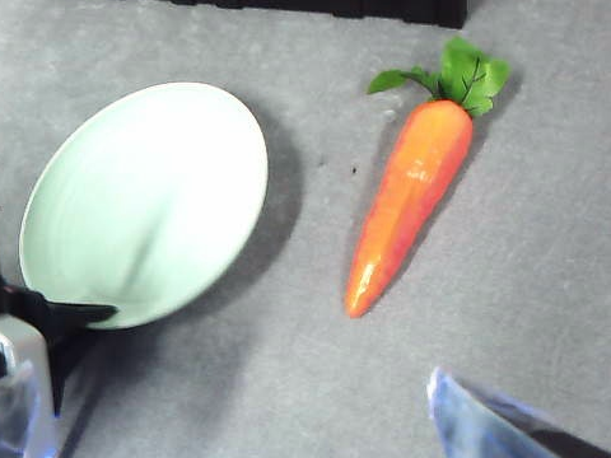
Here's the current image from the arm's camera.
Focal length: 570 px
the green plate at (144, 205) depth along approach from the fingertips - 31 centimeters.
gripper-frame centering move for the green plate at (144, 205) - 7 centimeters left / 4 centimeters down.
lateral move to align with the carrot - 11 centimeters right.
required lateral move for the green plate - Left.
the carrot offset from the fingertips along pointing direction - 23 centimeters.
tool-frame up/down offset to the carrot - 2 centimeters up.
